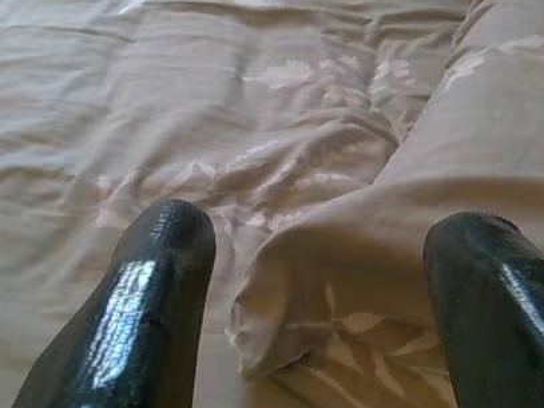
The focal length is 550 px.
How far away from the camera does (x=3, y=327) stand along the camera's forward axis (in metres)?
0.349

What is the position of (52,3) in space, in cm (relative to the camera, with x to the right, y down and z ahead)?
(-26.2, -23.9, 64.8)

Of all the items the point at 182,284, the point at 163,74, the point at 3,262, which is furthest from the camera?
the point at 163,74

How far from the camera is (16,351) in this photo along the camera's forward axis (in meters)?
0.338

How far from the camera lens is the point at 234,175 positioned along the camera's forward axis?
466mm

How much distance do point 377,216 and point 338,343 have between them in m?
0.091

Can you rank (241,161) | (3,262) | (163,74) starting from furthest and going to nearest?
(163,74), (241,161), (3,262)

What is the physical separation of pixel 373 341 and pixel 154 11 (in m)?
0.499

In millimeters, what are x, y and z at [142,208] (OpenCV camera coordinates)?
(-102, 3, 429)

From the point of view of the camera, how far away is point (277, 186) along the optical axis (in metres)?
0.463

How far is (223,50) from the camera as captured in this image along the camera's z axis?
0.615 metres

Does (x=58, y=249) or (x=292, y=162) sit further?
(x=292, y=162)

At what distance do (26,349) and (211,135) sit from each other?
0.247m

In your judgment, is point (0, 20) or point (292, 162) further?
point (0, 20)

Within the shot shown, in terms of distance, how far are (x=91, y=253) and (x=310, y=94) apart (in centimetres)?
28.9

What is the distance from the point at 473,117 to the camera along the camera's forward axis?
38.9cm

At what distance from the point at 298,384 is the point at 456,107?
0.238 m

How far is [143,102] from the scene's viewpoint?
532 millimetres

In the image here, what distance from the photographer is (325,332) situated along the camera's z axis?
1.115 ft

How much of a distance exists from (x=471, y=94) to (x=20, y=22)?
0.496 m

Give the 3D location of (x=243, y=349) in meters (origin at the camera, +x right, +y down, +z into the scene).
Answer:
(-0.016, 0.082, 0.305)

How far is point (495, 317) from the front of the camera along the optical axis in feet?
0.247

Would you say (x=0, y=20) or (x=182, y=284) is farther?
(x=0, y=20)
